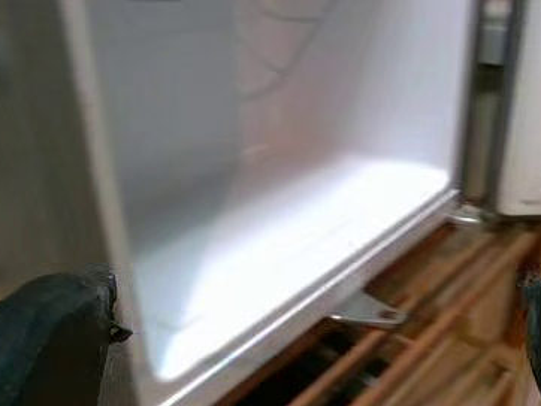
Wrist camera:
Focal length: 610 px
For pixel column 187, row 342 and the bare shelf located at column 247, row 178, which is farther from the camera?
the bare shelf located at column 247, row 178
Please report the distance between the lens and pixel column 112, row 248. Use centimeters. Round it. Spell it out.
twenty-five centimetres
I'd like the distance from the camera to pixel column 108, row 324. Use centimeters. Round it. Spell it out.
ten centimetres
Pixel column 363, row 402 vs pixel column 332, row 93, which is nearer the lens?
pixel column 363, row 402
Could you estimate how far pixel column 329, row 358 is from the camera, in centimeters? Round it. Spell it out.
forty centimetres
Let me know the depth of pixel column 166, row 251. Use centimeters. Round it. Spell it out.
forty-five centimetres
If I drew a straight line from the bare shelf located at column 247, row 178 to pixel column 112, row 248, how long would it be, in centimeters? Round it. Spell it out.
thirty-three centimetres
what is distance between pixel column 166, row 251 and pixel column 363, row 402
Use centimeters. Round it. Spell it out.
eighteen centimetres
